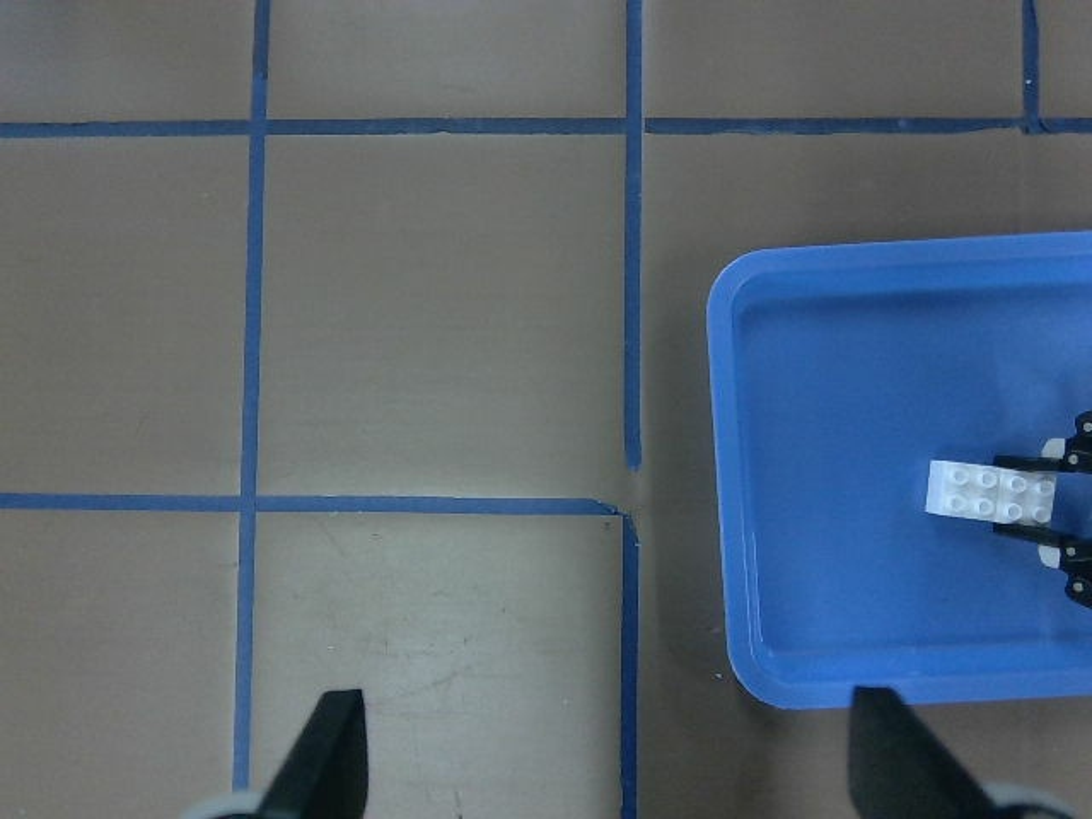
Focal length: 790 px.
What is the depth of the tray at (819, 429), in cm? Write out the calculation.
Actual span ≈ 26.5 cm
Edge pixels: (897, 242), (921, 704)
Span in the image = √((921 - 897)² + (704 - 242)²) = 463 px
Distance = focal length × actual span / span in the image = 790 × 26.5 / 463 = 45.2 cm
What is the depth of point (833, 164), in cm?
49.5
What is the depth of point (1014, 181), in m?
0.490
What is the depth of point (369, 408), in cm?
50.1
